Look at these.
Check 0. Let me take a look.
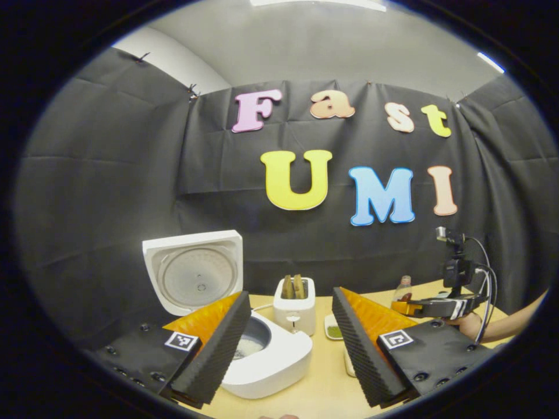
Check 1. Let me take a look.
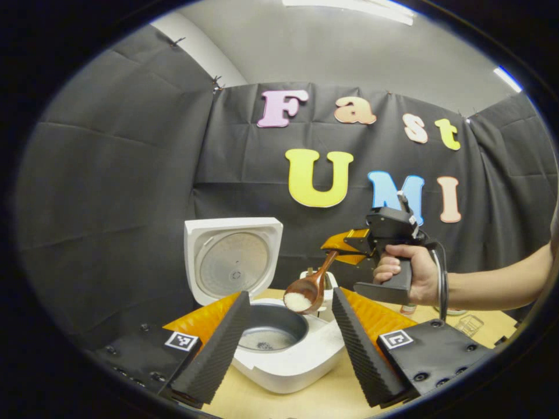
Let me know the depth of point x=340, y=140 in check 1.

Approximately 920 millimeters.

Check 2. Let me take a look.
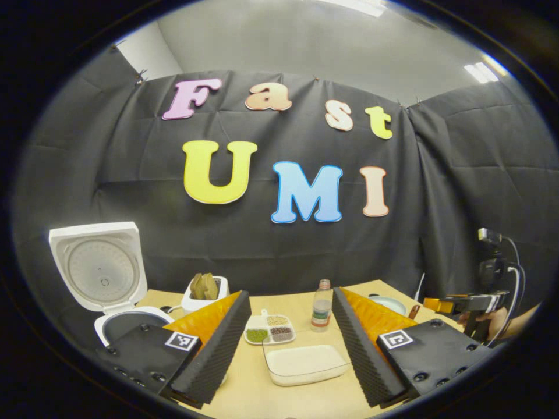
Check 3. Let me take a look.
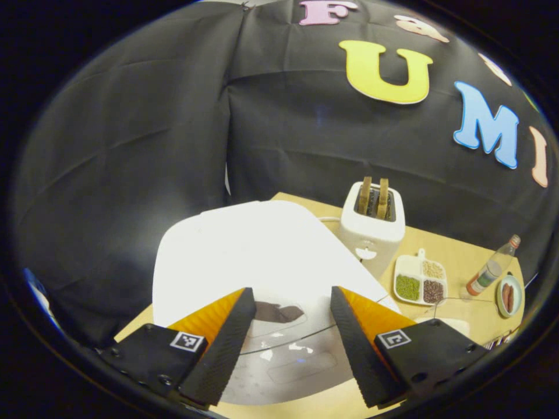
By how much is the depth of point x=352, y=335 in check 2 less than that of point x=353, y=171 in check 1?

830 millimeters.

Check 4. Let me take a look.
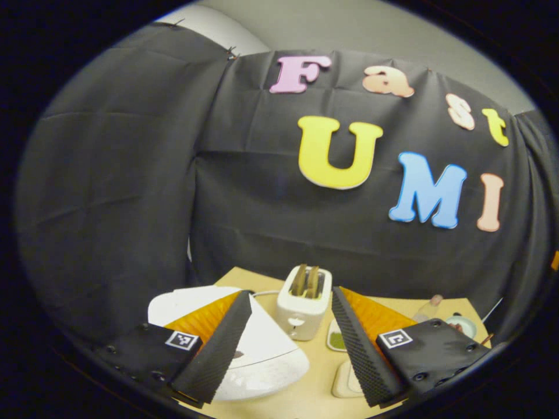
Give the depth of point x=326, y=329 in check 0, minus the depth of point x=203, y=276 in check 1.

177 millimeters.

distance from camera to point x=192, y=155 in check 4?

Approximately 837 millimeters.

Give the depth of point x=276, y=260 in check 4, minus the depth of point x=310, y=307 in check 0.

354 millimeters.

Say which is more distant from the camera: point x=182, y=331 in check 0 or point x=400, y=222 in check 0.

Point x=400, y=222 in check 0.

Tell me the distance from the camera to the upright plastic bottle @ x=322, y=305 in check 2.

Approximately 503 millimeters.

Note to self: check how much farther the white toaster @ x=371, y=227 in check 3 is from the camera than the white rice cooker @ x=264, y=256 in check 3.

Approximately 109 millimeters.

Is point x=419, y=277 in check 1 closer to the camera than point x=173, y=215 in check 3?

Yes.

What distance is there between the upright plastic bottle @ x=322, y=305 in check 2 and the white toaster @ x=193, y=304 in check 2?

Approximately 398 millimeters.

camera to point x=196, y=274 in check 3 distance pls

Approximately 190 millimeters.

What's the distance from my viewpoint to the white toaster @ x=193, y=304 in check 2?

Approximately 440 millimeters.

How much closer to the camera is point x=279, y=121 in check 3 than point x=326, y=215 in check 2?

211 millimeters.

